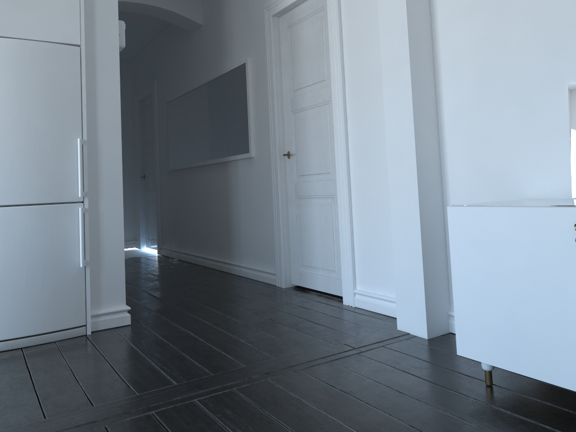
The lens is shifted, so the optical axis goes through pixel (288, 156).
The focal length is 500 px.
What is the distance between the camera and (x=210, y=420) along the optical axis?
183 cm

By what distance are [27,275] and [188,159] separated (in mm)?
3227

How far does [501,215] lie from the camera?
187 cm

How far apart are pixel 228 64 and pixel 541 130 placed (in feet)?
11.3

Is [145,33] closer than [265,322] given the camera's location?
No

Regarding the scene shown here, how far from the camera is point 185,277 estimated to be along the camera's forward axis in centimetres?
498

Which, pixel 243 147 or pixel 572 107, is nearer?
pixel 572 107

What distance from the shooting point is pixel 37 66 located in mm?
2990

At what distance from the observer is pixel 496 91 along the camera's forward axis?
8.24 ft

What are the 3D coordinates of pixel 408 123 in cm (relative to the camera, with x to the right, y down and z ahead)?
(67, -19, 275)

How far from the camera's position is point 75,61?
3.13 meters

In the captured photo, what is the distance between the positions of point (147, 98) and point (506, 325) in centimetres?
672

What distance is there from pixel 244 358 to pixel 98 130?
1.74 m

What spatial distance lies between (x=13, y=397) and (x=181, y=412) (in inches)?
31.6

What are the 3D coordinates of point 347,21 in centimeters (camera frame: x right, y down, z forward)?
(42, -96, 350)

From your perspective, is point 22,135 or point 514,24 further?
point 22,135

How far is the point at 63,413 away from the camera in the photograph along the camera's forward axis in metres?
1.94

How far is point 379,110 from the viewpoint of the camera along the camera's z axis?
323cm

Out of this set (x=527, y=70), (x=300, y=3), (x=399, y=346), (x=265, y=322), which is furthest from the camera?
(x=300, y=3)

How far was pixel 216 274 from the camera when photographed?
16.5 ft

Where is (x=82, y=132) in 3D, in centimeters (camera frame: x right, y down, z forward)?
(-130, -16, 314)

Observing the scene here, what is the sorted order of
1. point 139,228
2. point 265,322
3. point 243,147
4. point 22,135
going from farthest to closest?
point 139,228, point 243,147, point 265,322, point 22,135

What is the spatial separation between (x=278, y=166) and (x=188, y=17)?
7.78 ft
